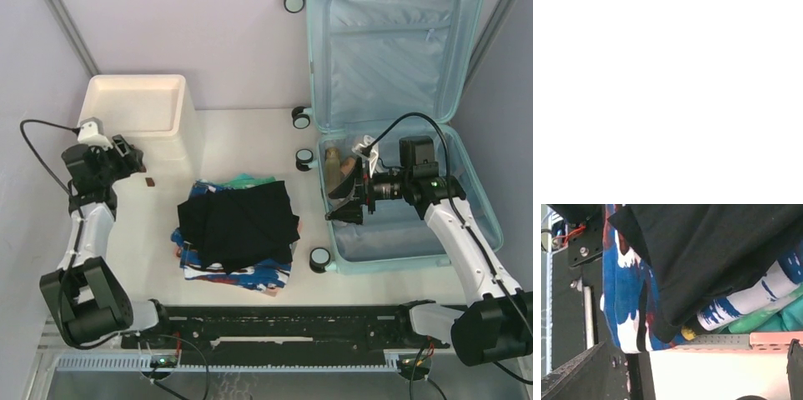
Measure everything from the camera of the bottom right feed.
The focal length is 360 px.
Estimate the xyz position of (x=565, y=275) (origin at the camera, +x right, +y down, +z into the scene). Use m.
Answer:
(-0.163, -0.040, 0.580)

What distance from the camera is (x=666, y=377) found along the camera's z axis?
43.3 cm

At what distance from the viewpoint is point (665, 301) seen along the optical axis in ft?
0.856

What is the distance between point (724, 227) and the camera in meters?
0.272

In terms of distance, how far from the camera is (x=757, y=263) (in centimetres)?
24.1

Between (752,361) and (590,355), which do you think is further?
(752,361)

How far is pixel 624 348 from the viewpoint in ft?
1.138

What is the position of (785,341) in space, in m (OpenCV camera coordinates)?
(0.097, 0.034, 0.300)

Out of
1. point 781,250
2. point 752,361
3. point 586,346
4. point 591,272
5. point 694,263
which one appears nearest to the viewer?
point 781,250

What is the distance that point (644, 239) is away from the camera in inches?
14.55

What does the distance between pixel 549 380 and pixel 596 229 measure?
1.642ft

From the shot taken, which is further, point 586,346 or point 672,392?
point 586,346

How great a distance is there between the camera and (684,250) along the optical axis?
294 millimetres

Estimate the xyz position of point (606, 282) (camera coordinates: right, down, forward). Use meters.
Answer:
(-0.064, -0.019, 0.370)

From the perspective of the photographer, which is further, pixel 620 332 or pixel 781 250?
pixel 620 332

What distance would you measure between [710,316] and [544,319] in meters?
0.340

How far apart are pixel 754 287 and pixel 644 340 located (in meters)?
0.119

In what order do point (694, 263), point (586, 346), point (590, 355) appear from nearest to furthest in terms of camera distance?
point (590, 355) < point (694, 263) < point (586, 346)

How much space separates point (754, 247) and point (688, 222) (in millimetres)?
90

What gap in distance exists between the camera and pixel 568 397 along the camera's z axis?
104 millimetres

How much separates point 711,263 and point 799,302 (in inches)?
4.12

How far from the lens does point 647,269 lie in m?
0.364
